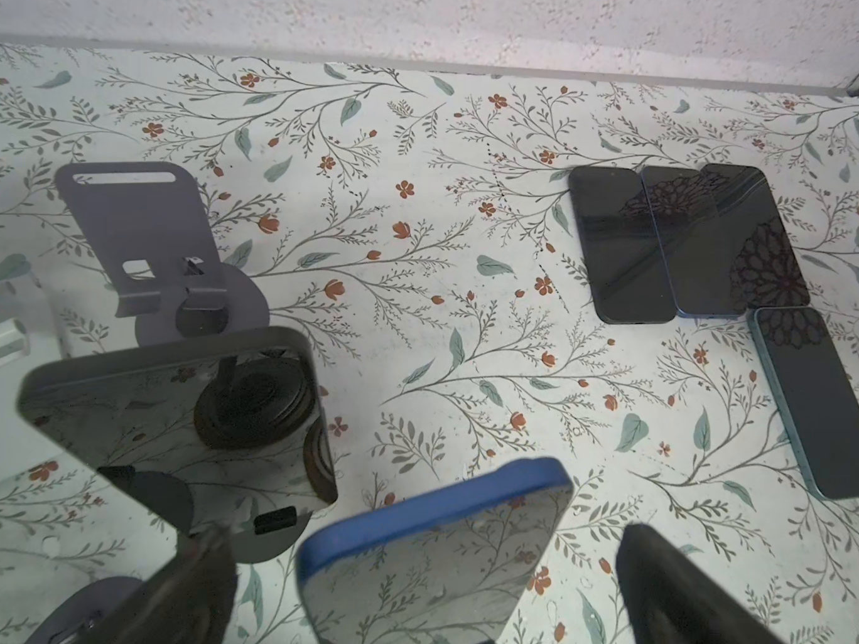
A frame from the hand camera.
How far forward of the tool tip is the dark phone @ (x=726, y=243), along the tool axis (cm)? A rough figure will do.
30 centimetres.

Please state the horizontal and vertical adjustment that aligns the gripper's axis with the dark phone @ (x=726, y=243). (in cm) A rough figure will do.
26 centimetres to the right and 3 centimetres down.

